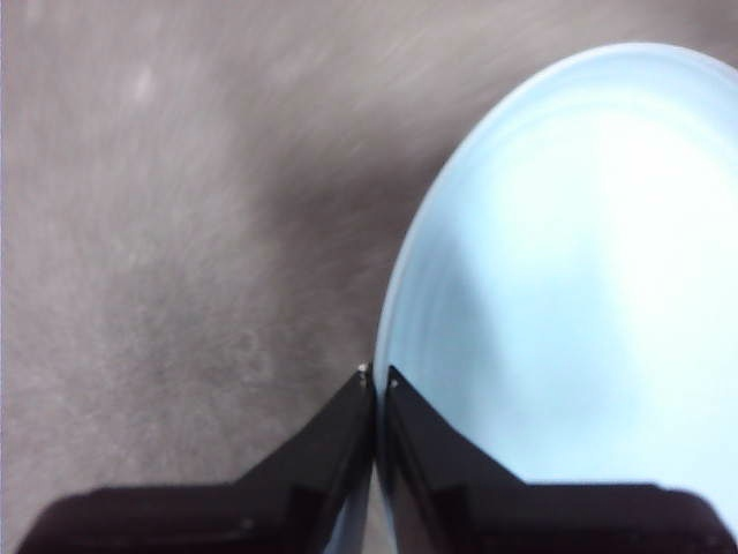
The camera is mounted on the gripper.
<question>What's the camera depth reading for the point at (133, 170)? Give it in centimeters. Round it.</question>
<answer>About 25 cm from the camera.</answer>
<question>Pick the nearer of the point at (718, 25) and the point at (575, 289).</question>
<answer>the point at (575, 289)</answer>
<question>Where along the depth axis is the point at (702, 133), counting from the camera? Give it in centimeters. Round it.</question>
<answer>19 cm from the camera.</answer>
